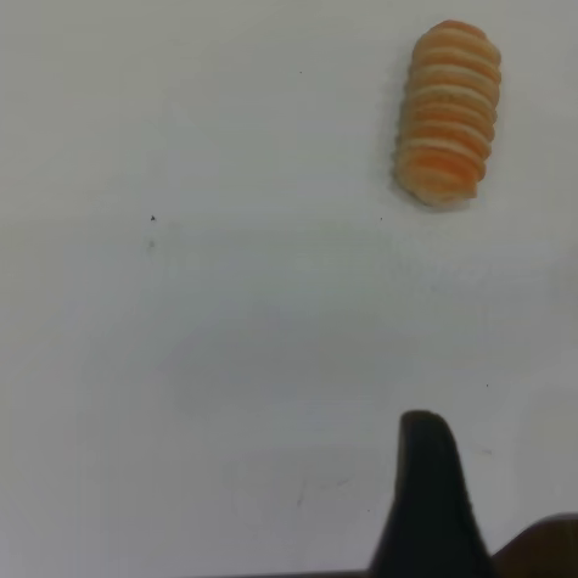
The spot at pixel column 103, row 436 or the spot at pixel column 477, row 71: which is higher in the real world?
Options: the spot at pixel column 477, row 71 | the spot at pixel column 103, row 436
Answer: the spot at pixel column 477, row 71
